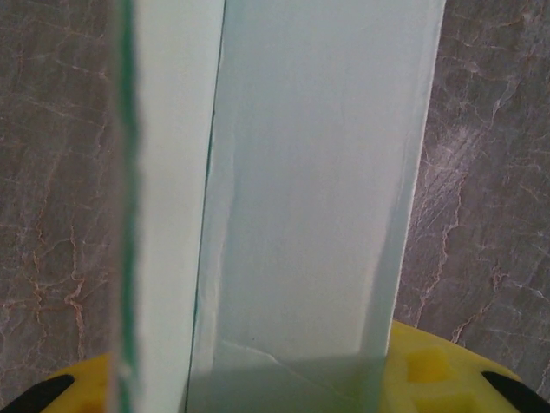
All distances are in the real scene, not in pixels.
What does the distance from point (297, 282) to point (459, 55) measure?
0.161m

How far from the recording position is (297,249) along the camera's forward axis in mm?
60

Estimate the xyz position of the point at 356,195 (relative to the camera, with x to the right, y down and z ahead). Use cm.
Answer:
(1.4, -0.2, 6.1)

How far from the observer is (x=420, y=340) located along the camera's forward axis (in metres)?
0.073

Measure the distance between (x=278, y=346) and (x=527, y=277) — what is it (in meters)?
0.179

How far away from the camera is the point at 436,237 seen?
17.4 centimetres

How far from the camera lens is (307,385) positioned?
0.209 ft

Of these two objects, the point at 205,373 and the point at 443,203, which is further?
the point at 443,203

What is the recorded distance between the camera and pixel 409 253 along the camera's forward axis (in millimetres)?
173

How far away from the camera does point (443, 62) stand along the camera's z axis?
0.165 meters

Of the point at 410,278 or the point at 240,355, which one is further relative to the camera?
the point at 410,278

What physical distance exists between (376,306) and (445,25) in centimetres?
15.8

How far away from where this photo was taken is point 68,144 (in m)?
0.154

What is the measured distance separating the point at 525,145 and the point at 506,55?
0.046m

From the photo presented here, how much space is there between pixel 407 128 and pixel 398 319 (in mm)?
142

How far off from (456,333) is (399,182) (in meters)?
0.157

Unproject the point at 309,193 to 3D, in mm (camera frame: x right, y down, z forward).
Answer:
(6, -2, 59)

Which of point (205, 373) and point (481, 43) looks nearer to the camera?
point (205, 373)

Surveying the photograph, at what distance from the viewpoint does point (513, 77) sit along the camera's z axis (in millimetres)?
169

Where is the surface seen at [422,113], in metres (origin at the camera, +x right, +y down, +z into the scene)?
(0.026, -0.017, 0.061)

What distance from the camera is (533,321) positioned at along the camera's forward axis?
0.184m
